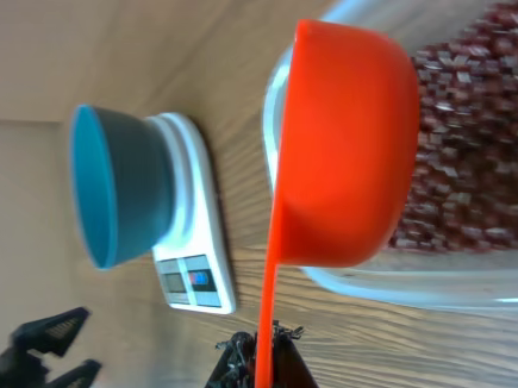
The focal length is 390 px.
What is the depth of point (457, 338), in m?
0.203
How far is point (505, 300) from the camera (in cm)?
11.7
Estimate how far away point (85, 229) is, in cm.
44.3
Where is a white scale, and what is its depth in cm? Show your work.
Pixel: (187, 251)
Endpoints: (165, 113), (199, 311)
Size in the image = √((199 - 165)² + (311 - 113)²) = 201 px
Actual size ≈ 21.3 cm
Depth = focal length · actual size / size in the image = 390 · 21.3 / 201 = 41.3 cm
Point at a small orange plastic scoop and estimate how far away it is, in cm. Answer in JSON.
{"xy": [351, 101], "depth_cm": 9.2}
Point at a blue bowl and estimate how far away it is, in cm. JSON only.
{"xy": [119, 152], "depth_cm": 33.0}
